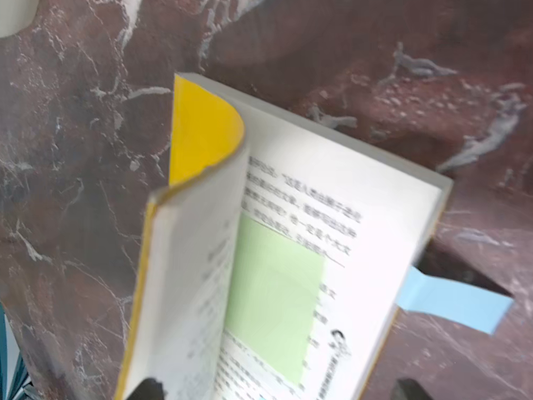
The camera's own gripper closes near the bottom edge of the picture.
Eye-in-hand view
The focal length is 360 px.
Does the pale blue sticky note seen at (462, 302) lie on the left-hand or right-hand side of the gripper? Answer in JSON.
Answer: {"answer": "right"}
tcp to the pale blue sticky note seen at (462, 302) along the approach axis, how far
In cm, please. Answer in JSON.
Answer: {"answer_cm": 5}
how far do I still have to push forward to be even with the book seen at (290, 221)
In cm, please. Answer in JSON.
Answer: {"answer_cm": 8}
